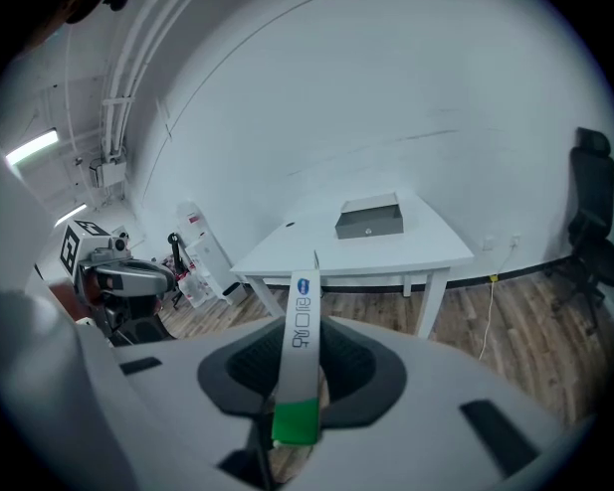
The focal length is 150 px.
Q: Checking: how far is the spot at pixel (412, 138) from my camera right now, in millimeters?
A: 562 millimeters, roughly.
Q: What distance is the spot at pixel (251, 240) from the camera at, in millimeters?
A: Close to 1311 millimeters.
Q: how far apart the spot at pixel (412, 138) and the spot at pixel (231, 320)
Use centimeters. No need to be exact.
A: About 200 centimeters.
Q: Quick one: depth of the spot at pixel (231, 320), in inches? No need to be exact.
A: Somewhere near 53 inches.
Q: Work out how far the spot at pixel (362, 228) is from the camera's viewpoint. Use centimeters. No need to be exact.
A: About 48 centimeters from the camera.
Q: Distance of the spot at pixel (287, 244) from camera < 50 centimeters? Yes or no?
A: no
